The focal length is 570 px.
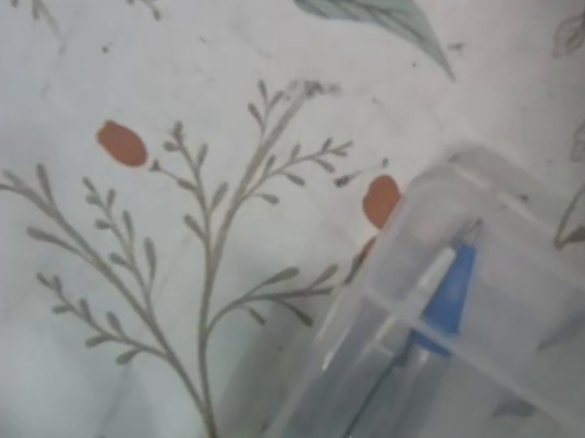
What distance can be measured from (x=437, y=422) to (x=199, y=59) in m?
0.073

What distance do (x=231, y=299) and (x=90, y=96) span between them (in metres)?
0.040

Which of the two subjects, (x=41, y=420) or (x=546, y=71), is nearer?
(x=546, y=71)

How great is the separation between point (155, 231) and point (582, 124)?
0.248ft

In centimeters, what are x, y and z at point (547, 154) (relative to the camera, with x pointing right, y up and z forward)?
(4.4, 1.0, 9.2)

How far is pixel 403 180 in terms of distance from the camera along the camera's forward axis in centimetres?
9.7

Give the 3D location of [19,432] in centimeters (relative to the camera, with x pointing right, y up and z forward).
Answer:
(-4.9, -3.7, 11.7)

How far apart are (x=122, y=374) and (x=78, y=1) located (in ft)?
0.200

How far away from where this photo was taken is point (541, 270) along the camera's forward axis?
94 millimetres

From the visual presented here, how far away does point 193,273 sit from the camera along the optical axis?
0.106 metres

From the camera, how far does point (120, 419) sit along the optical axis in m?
0.113

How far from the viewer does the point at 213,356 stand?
10.8cm

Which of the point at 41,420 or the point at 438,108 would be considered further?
the point at 41,420

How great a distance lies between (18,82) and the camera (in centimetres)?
10.7

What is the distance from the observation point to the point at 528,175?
0.093 metres

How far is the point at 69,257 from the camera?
11.0 centimetres

